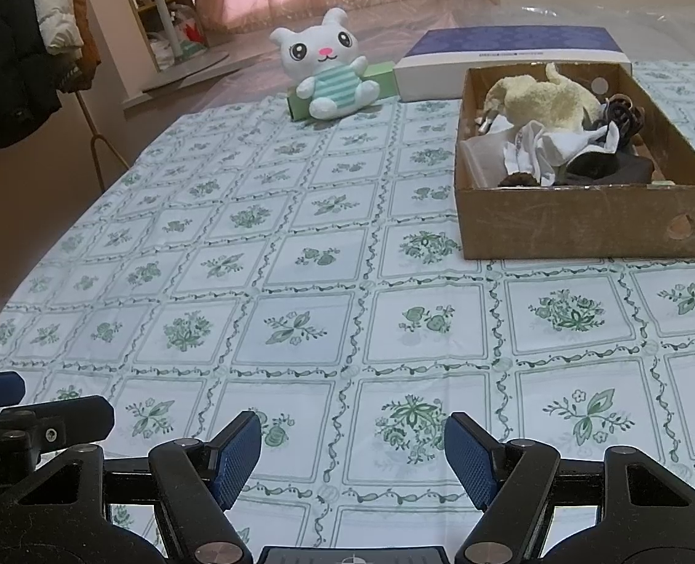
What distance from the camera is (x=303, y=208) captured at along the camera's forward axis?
48.1 centimetres

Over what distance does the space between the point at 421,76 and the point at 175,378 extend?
54.4 centimetres

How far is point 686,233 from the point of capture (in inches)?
11.07

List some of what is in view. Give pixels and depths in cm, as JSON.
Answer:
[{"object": "blue box", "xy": [513, 49], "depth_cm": 60.6}, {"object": "yellow towel", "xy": [538, 98], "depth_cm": 38.6}, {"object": "white cloth", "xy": [545, 147], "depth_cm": 37.1}]

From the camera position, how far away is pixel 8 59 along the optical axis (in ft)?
2.517

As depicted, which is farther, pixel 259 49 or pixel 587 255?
pixel 259 49

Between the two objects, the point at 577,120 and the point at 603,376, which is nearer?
the point at 603,376

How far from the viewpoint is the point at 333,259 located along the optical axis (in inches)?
15.73

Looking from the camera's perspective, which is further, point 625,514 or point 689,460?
point 689,460

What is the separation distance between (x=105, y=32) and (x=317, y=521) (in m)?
1.925

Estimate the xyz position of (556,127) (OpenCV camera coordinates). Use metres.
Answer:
(0.200, -0.151, 0.394)

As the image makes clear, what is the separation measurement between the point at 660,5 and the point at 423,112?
1.207 m

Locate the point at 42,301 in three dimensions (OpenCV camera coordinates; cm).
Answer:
(-38.0, 1.8, 48.5)

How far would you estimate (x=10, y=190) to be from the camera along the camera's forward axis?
1.189m

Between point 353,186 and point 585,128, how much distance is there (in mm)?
254

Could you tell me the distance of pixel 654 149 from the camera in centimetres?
39.9

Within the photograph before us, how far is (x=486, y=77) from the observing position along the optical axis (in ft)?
1.818

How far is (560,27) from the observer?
26.89 inches
